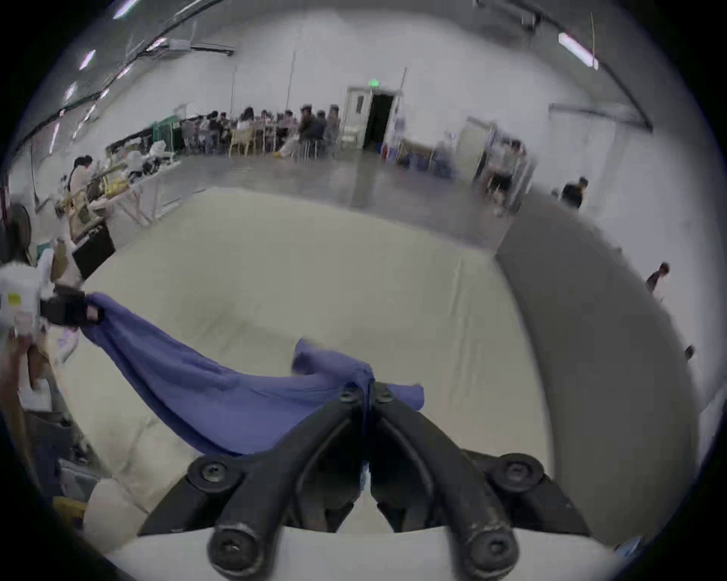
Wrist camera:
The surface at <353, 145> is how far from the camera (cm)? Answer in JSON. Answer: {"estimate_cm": 558.6}
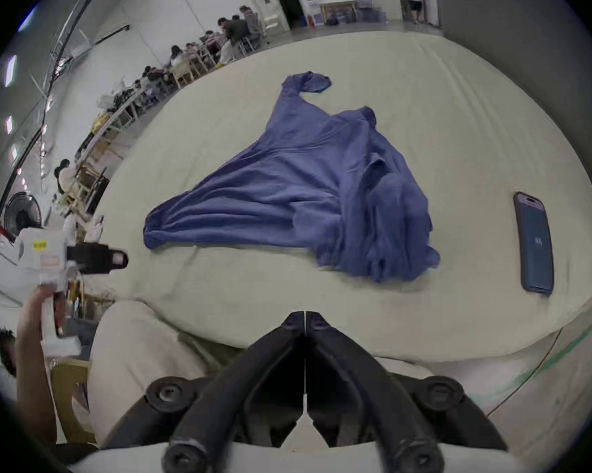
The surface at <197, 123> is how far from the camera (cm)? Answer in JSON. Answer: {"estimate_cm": 53.9}
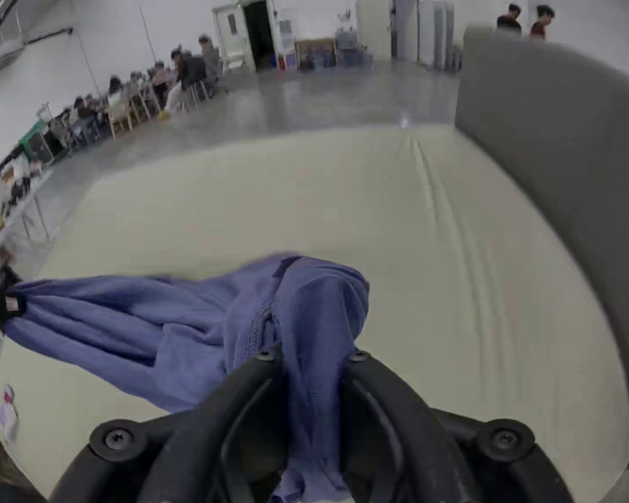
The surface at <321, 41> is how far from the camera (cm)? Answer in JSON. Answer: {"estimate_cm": 430.3}
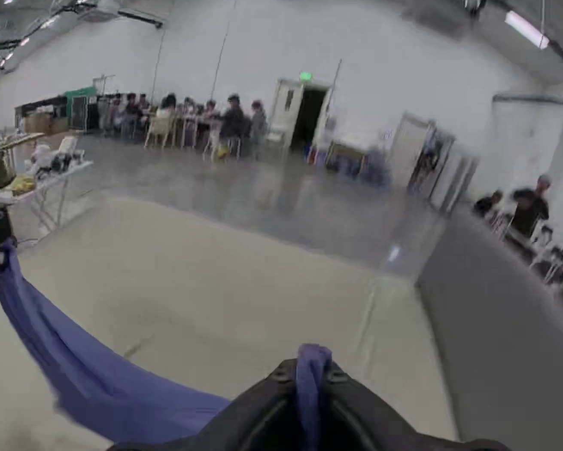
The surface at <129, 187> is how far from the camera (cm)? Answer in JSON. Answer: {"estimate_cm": 284.0}
